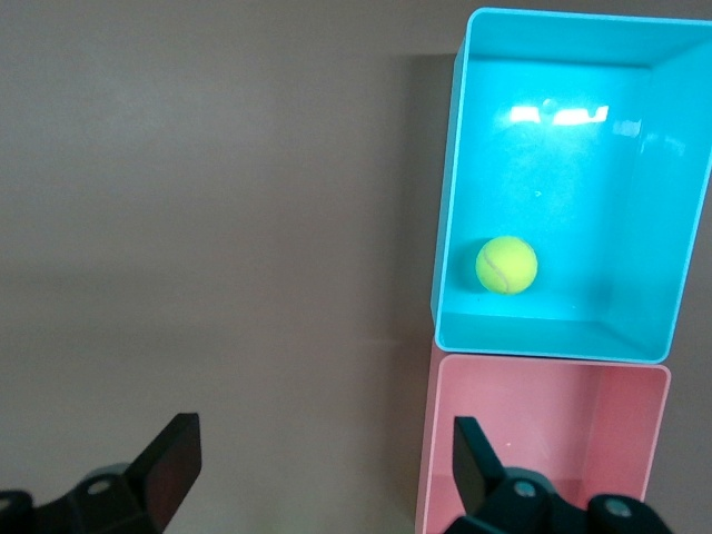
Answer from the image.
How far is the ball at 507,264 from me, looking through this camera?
18.0 in
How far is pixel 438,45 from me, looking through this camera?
18.5 in
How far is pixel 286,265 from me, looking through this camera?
20.6 in
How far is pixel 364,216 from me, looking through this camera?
20.1 in
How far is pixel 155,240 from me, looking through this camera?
20.5 in
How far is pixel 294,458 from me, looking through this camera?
22.7 in
